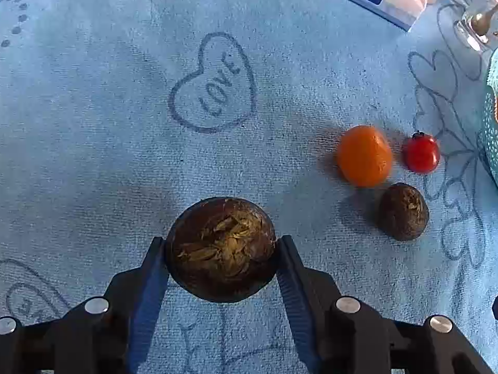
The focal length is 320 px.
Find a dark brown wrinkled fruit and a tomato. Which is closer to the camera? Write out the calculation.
Dark brown wrinkled fruit: pixel (219, 256), depth ≈ 10.3 cm
Tomato: pixel (422, 152), depth ≈ 19.9 cm
Compare the depths: 10.3 < 19.9
Answer: dark brown wrinkled fruit
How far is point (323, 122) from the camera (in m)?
0.215
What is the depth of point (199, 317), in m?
0.161
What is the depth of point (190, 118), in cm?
19.9
